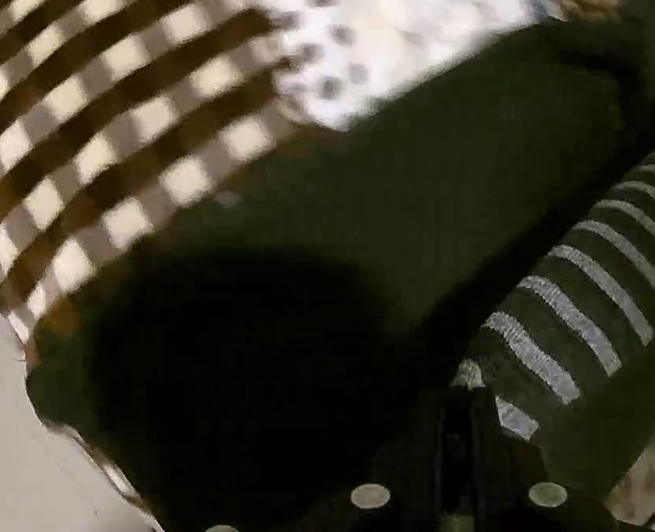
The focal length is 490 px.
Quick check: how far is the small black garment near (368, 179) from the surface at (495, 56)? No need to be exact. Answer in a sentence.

The estimated distance from the surface at (495, 56) to the small black garment near (368, 179) is 11 cm.

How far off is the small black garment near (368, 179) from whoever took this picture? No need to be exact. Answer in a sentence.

From the viewpoint of this photo, the small black garment near (368, 179) is 20 cm away.

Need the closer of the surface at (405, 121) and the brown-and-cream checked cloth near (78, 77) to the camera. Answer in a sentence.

Of the surface at (405, 121) and the brown-and-cream checked cloth near (78, 77), the shallower in depth is the brown-and-cream checked cloth near (78, 77).

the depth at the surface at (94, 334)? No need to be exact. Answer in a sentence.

The photo places the surface at (94, 334) at a depth of 17 cm.

